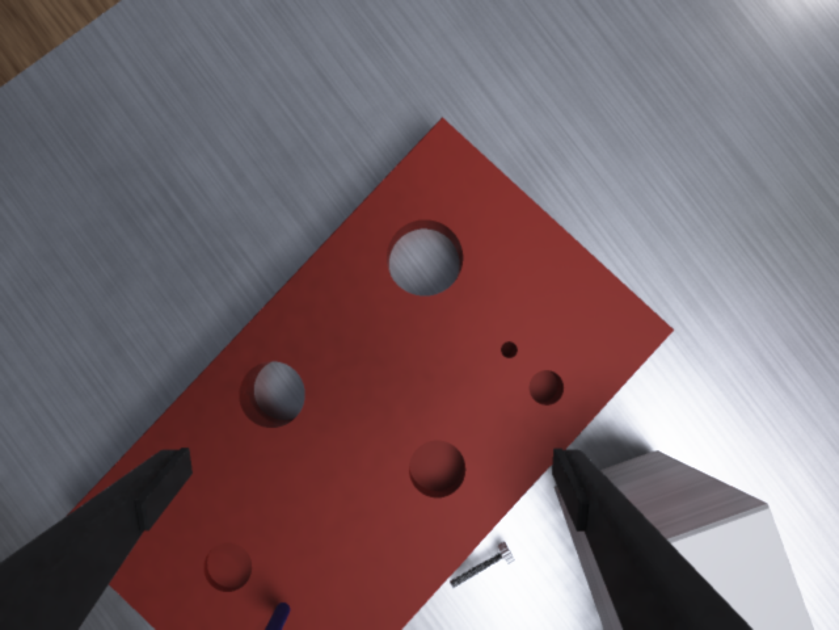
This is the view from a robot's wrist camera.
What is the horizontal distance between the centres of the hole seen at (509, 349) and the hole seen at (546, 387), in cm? about 1.8 centimetres
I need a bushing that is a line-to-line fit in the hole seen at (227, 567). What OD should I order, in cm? about 1.6 centimetres
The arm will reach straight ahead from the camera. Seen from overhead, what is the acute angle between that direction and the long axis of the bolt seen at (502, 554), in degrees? about 57 degrees
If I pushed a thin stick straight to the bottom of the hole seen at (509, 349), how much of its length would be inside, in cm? about 0.9 centimetres
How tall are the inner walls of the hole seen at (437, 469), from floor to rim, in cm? about 0.8 centimetres
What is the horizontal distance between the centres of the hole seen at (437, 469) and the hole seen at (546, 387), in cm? about 4.5 centimetres
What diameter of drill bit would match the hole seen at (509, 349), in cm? about 0.6 centimetres
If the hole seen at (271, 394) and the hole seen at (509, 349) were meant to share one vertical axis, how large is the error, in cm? about 8.0 centimetres
